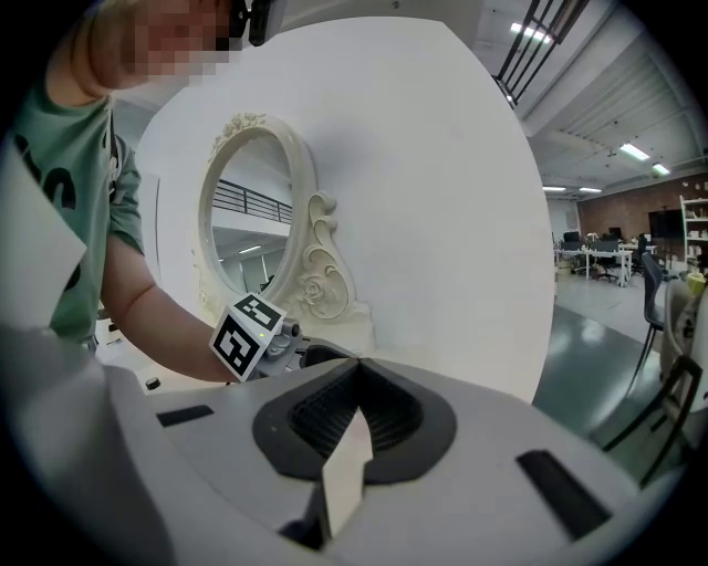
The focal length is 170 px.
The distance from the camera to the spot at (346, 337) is 38.3 centimetres.
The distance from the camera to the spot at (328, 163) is 38.8 centimetres.
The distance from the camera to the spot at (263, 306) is 20.0 centimetres.
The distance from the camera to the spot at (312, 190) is 38.8 centimetres.
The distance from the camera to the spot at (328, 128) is 36.9 centimetres.
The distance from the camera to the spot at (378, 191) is 37.5 centimetres.
